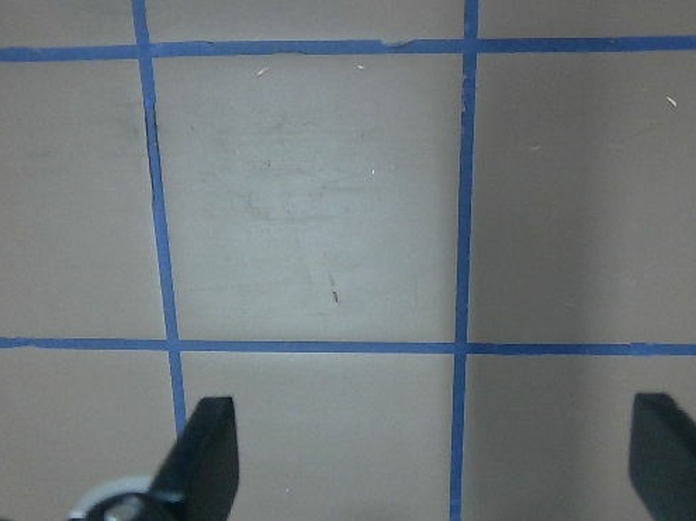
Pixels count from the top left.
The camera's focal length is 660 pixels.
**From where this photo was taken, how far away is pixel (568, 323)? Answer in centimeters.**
Approximately 52.2 cm.

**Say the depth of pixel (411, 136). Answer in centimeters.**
49.0 cm from the camera.

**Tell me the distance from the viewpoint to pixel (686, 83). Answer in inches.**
Estimated at 18.0 in.

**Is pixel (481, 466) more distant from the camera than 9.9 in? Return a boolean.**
true

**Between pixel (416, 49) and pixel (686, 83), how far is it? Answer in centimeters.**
It's about 19.6 cm.

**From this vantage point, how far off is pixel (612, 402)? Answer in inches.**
Maybe 21.2 in.

